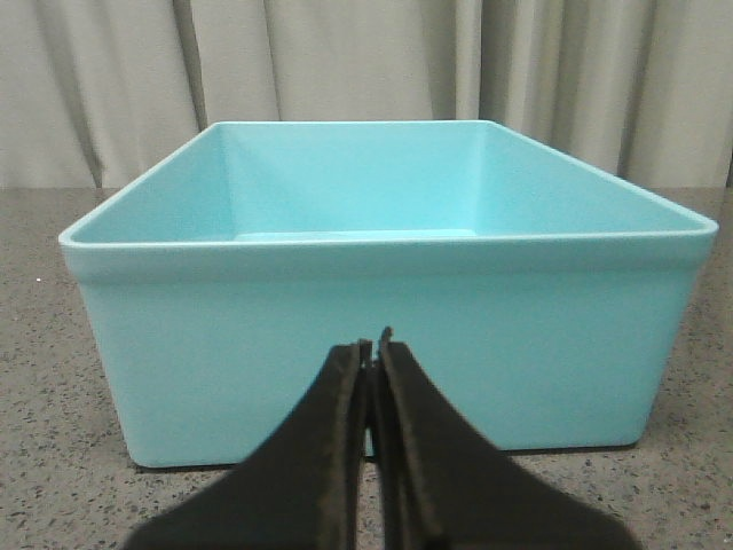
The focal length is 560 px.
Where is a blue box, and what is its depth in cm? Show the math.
Location: (391, 287)
Endpoints: (84, 300), (698, 271)
Size in the image = √((698 - 84)² + (300 - 271)²) = 615 px
True size ≈ 21.9 cm
Depth = focal length · true size / size in the image = 560 · 21.9 / 615 = 19.9 cm
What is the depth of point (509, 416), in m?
0.23
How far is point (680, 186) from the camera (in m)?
0.70
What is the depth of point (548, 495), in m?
0.06
